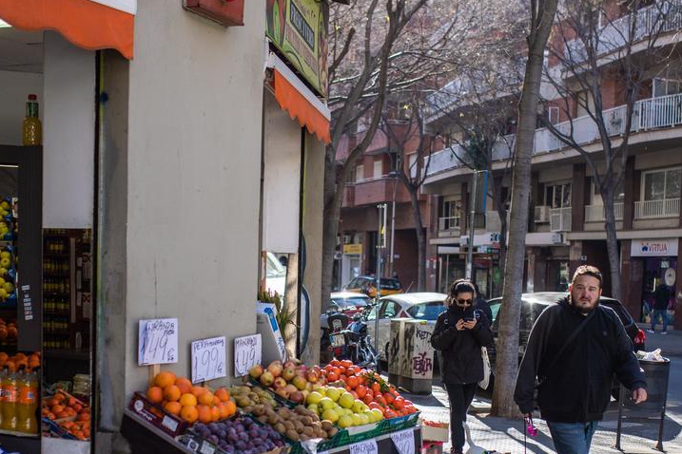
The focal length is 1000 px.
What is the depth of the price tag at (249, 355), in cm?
707.4
